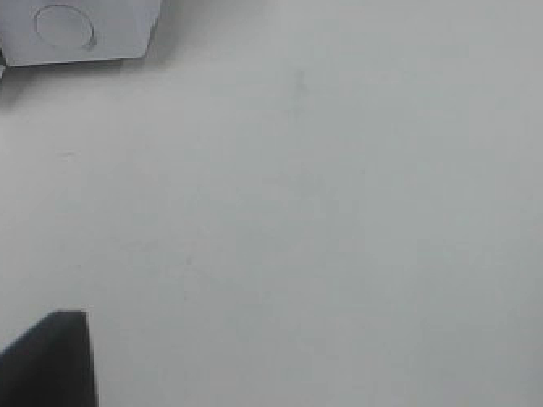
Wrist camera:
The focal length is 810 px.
[request] Could you check if point (134, 234) is closer to the camera than 86 centimeters?
A) Yes
B) No
[reply] A
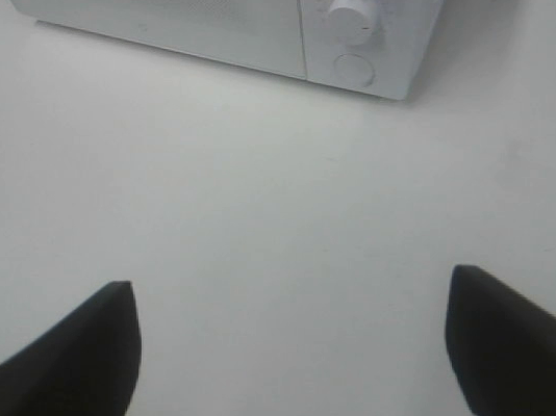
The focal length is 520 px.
[request] Could you check if point (481, 205) is closer to the camera than 100 centimeters?
A) No
B) Yes
[reply] B
